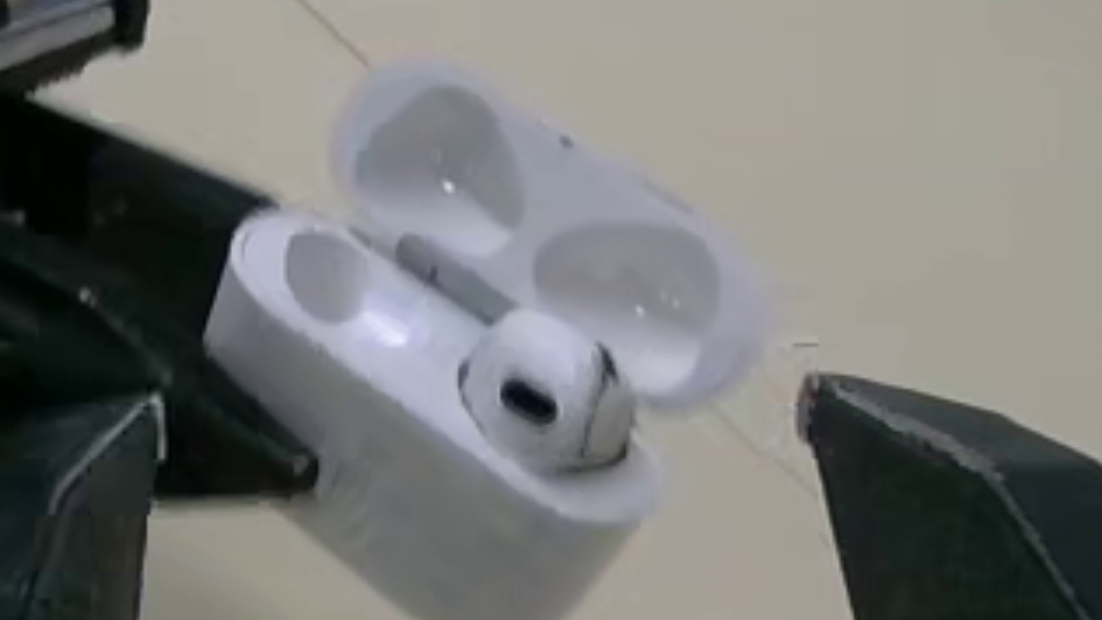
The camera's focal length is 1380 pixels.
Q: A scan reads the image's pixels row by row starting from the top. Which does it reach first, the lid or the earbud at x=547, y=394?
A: the lid
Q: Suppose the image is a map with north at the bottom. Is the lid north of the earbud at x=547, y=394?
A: no
